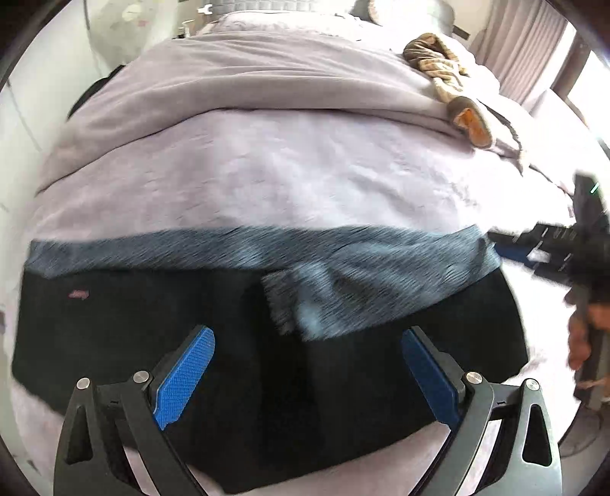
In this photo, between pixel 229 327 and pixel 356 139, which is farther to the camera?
pixel 356 139

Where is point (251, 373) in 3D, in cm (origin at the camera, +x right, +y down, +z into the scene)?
(-3.8, 7.8, 14.5)

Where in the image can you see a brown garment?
(450, 80)

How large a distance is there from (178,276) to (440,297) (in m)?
0.22

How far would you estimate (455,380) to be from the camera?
0.06 m

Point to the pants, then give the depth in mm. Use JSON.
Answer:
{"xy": [143, 324], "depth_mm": 147}

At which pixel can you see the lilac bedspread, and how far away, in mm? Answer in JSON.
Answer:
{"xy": [286, 172], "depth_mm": 221}

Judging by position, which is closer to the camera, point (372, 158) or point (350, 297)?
point (350, 297)

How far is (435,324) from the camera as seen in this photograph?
0.18 metres

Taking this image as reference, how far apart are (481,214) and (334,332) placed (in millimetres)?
272

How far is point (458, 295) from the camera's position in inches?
7.53

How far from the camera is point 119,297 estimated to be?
0.491ft

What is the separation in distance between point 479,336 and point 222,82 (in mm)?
443

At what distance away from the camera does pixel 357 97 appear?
0.28 m

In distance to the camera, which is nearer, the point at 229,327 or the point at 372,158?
the point at 229,327

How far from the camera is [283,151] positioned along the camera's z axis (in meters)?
0.23

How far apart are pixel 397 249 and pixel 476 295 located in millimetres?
105

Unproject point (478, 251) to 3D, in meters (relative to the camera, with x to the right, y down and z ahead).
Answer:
(0.191, -0.009, 0.211)

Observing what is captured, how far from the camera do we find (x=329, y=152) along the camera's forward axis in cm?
25.2

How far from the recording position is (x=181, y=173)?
0.21 m
